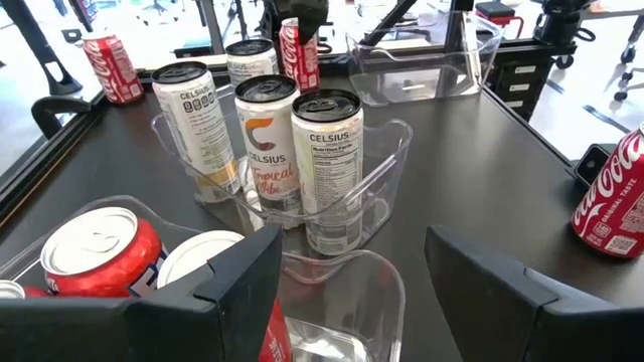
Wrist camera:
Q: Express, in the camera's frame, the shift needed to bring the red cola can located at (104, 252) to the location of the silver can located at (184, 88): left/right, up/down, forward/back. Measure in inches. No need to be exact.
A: right by 0 in, up by 5 in, forward by 4 in
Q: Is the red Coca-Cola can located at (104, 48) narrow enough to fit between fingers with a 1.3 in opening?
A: no
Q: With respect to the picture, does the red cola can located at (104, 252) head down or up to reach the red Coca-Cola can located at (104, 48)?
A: up
